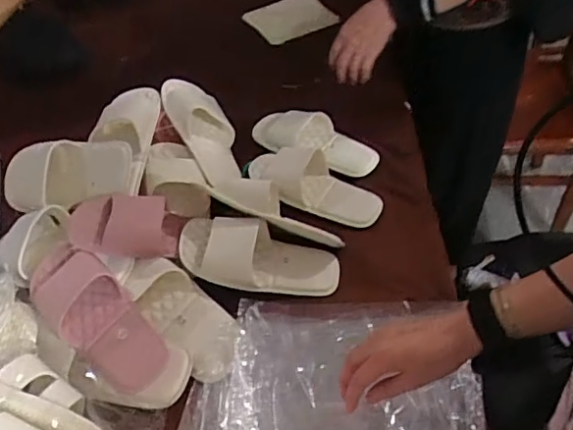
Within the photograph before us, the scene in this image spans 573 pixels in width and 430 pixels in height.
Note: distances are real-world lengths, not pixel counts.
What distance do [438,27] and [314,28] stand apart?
13.36 inches

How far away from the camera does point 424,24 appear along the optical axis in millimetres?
961

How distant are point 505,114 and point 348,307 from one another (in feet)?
2.709

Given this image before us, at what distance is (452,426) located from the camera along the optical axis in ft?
1.950

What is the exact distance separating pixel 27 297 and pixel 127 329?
157 mm

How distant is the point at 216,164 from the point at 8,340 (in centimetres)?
39.8

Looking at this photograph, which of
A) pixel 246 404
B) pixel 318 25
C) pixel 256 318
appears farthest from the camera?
pixel 318 25

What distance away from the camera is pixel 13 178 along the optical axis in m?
0.904

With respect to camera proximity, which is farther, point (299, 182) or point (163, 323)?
point (299, 182)

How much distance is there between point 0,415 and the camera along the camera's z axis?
0.574 m

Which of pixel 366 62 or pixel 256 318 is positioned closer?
pixel 256 318

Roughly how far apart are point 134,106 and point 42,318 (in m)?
0.390

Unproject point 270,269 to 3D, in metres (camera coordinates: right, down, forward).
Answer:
(-0.023, 0.076, 0.759)

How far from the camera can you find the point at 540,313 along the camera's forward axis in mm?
503

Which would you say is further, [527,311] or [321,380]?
[321,380]

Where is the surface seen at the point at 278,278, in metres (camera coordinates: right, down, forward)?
(-0.012, 0.088, 0.753)

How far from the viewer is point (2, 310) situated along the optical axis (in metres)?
0.664

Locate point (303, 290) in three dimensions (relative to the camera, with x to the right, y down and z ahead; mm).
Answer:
(24, 104, 754)

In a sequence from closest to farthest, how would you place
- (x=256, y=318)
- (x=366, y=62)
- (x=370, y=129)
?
(x=256, y=318), (x=366, y=62), (x=370, y=129)

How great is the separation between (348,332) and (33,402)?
1.204 feet

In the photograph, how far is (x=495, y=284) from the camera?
1.096m

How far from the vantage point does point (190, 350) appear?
69.7 cm

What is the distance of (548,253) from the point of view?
1141 mm
